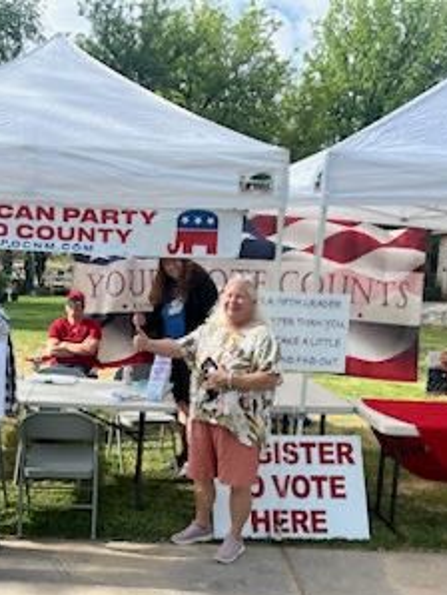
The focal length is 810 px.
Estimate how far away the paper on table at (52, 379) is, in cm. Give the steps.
Edges: (29, 377), (79, 381)
True size ≈ 34.7 cm
Apparent size = √((79 - 29)² + (381 - 377)²) = 50 px
Distance = focal length · true size / apparent size = 810 · 34.7 / 50 = 562.1 cm
